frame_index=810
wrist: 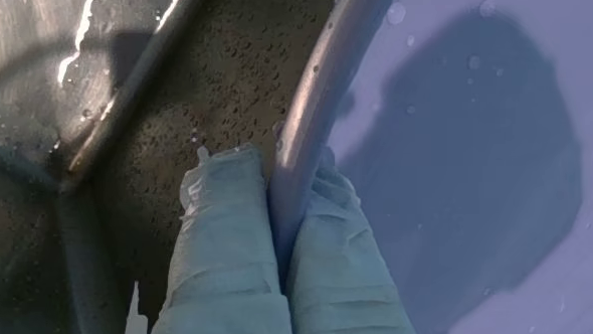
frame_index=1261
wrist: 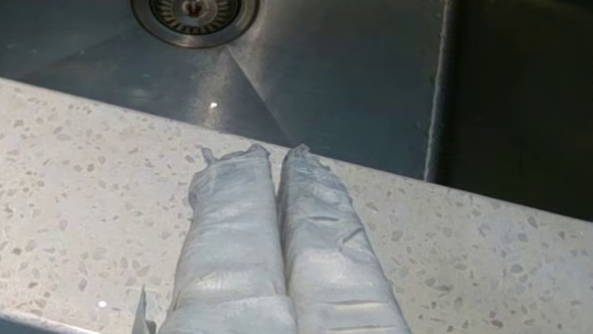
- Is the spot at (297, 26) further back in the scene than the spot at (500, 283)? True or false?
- True
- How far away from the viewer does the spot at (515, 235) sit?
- 27.6cm
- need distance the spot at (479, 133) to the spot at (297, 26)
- 21.2cm
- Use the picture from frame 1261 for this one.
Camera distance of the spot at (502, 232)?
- 27.6cm
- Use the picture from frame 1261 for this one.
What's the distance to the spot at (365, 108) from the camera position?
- 58.0cm
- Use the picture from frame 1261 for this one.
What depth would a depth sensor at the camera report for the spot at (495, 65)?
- 50.3cm
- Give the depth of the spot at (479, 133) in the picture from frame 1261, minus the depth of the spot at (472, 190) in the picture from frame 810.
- 30.9cm
